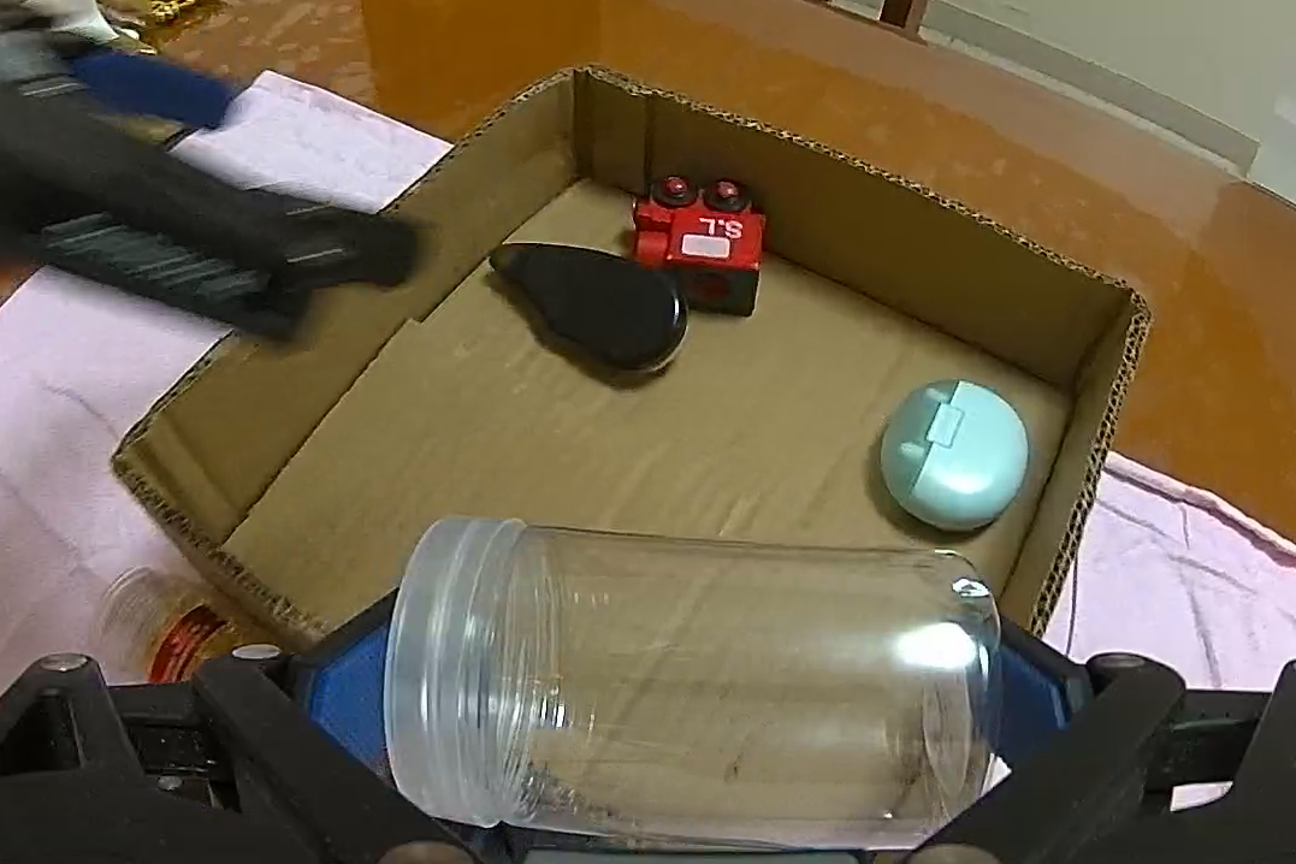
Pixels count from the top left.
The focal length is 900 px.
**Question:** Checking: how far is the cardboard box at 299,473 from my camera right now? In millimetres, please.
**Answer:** 297 millimetres

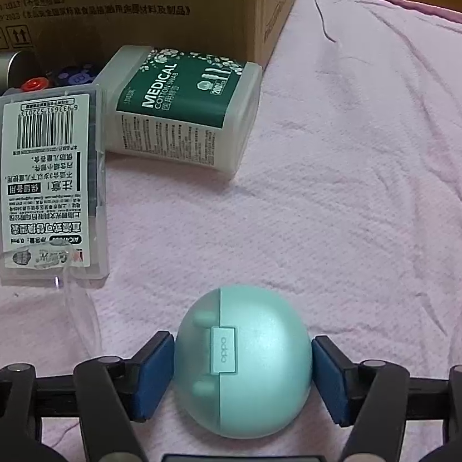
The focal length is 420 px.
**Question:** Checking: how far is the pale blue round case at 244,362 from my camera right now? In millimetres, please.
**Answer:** 130 millimetres

